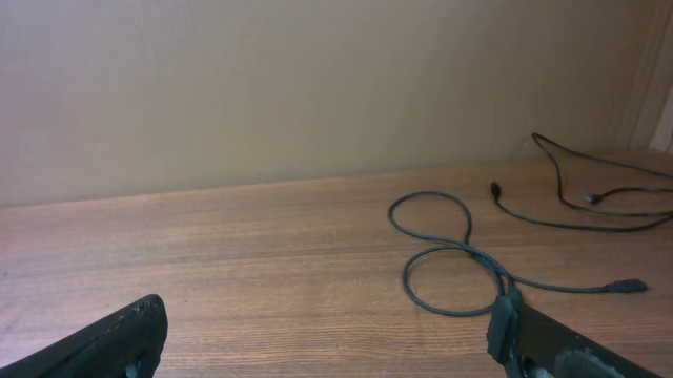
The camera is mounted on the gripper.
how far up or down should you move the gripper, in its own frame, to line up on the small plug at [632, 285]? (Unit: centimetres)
down: 14.8
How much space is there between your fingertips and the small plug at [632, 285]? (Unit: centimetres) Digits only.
37.2
